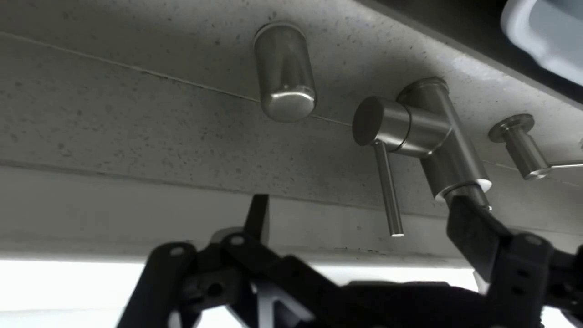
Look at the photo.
Query: in camera coordinates (x right, y down, z forward), what is the position of the metal cylinder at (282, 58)? use mm.
Result: (-9, -81, 252)
Query: In mm, what is the displacement from the camera's optical center to the slim lever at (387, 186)? Use the axes x right, y down, z forward.
Result: (74, 17, 266)
